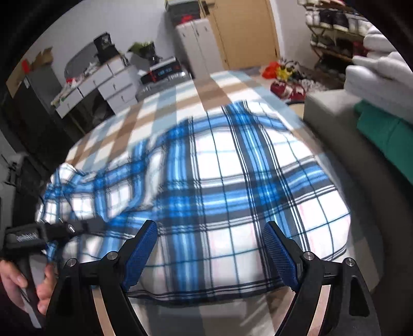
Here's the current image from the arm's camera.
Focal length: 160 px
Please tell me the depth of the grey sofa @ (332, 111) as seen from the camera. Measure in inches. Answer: 6.5
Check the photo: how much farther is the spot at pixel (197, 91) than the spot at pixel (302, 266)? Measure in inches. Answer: 13.9
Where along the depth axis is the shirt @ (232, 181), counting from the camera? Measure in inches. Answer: 6.6
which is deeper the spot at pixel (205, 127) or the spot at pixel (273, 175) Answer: spot at pixel (205, 127)
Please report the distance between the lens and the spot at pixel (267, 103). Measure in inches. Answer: 11.9
